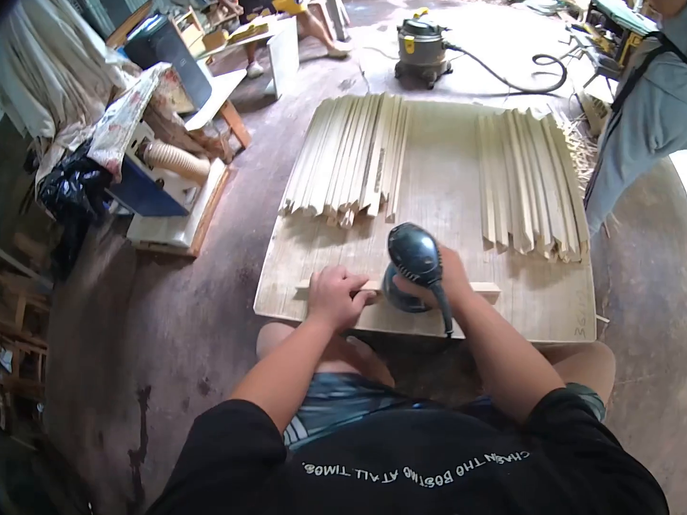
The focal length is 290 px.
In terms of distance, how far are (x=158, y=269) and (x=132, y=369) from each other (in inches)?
25.00

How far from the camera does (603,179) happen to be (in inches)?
25.79

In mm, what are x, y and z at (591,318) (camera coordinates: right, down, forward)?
(504, 122, 431)

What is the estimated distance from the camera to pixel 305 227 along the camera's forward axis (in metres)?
0.661

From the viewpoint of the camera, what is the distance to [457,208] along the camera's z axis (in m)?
0.599

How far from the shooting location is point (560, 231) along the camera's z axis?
46.0cm

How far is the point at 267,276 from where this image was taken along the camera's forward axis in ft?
2.135

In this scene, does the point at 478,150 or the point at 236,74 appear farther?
the point at 236,74

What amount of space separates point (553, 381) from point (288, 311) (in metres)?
0.510

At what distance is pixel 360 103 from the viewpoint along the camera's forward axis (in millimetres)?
728

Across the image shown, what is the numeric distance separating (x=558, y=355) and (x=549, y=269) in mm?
181

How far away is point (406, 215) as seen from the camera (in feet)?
2.054

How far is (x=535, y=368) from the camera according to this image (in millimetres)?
310

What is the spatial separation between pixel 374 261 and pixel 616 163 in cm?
82.9

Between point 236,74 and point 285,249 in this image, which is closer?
point 285,249

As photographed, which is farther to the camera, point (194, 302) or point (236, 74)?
point (236, 74)

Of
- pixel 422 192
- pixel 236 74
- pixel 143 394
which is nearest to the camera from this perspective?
pixel 422 192

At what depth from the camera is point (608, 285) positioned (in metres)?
0.885

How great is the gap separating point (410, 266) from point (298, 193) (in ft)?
1.152

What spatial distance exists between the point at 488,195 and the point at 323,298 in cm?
42.1

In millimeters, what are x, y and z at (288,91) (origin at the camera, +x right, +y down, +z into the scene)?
(-413, -1171, 1810)

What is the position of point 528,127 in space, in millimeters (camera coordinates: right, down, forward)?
(446, -332, 570)

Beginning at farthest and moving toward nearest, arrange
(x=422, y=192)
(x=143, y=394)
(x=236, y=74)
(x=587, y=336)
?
(x=236, y=74) > (x=143, y=394) > (x=422, y=192) > (x=587, y=336)
